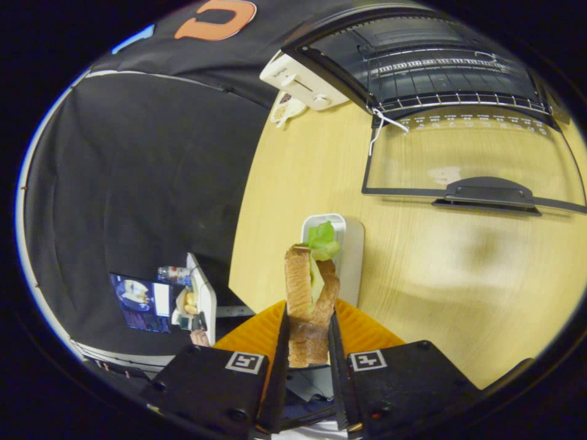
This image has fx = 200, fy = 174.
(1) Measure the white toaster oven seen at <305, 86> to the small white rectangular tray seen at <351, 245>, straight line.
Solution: about 31.9 cm
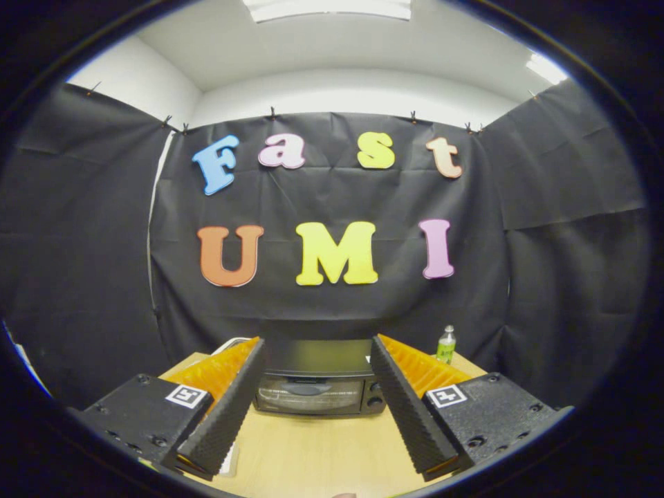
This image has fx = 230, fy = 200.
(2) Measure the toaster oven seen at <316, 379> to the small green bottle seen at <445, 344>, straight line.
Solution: about 46.6 cm
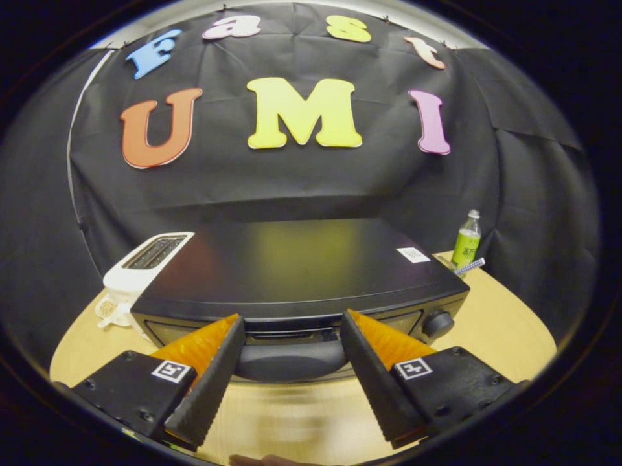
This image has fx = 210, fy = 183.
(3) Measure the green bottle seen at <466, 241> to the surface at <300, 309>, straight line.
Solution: about 47.0 cm
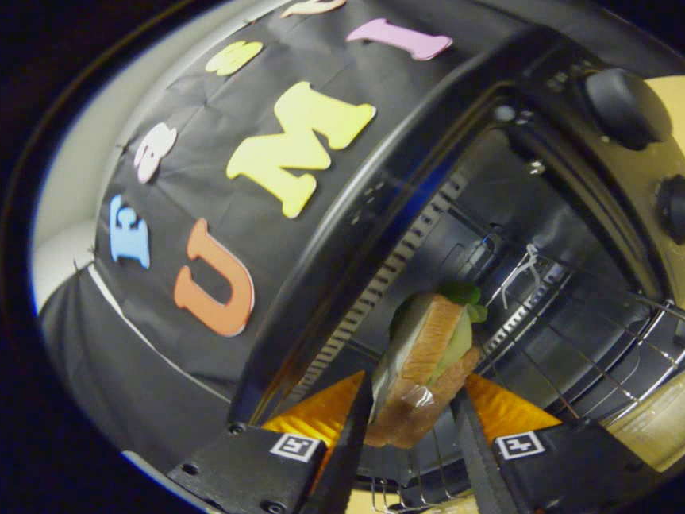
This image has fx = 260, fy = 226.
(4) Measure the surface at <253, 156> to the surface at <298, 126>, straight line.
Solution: about 15.3 cm
